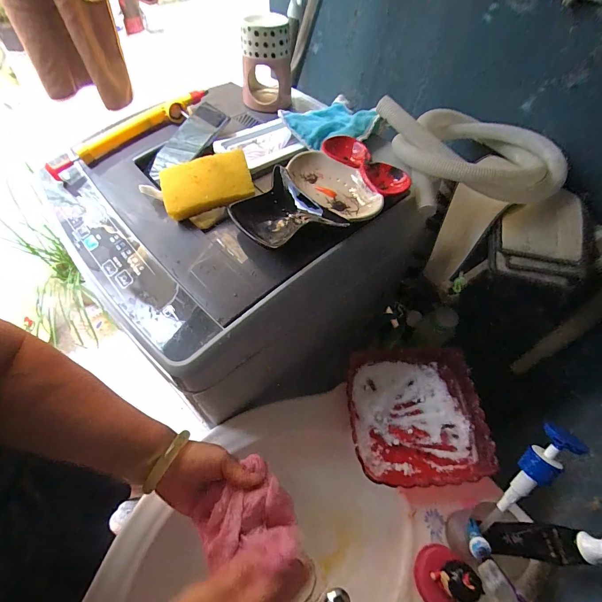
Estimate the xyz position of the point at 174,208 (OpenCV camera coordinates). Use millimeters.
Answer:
(-177, -129, 459)

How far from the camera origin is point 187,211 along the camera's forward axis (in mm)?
462

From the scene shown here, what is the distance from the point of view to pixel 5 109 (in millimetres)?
1241

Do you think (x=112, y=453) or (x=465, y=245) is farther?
(x=465, y=245)

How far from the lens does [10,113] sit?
1.255 metres

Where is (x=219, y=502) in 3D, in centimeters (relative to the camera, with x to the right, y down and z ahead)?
(-9.8, 24.1, 39.3)

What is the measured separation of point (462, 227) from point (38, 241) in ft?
5.322

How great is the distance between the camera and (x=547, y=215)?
519 mm

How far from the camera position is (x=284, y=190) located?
1.586ft

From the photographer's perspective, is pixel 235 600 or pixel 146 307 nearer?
pixel 235 600

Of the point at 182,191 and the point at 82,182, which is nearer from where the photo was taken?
the point at 182,191

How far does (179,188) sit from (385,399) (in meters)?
0.463

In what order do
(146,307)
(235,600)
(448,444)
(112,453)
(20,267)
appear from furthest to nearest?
(20,267) → (448,444) → (146,307) → (112,453) → (235,600)

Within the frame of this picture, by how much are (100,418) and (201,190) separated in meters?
0.310

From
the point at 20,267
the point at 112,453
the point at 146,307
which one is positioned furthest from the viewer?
the point at 20,267

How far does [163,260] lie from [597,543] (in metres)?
0.576

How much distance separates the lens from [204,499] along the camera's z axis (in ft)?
1.299

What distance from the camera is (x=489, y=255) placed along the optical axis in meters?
0.516

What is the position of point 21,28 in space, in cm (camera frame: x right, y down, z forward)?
(-78.1, -76.4, 91.8)

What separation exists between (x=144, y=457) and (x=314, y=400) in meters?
0.275

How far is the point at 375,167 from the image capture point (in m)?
0.511

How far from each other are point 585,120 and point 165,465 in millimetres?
844

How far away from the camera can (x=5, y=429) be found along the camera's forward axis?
30.9 cm
